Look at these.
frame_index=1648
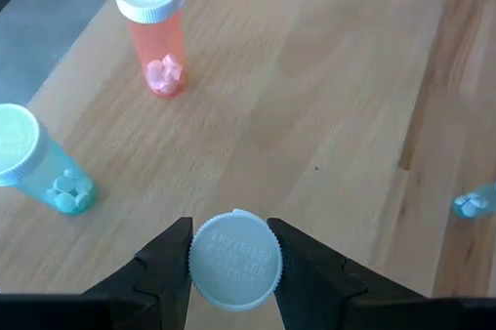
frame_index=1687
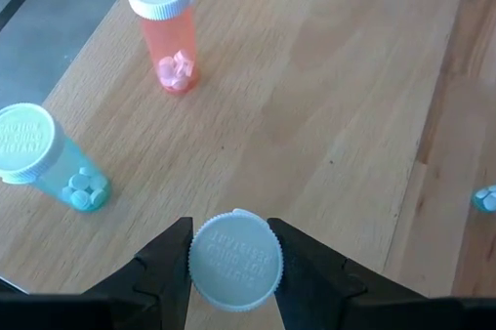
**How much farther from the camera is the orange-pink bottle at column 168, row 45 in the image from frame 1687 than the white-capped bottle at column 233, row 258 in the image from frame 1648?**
6.2 centimeters

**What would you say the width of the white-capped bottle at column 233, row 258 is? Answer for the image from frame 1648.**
2.6 centimeters

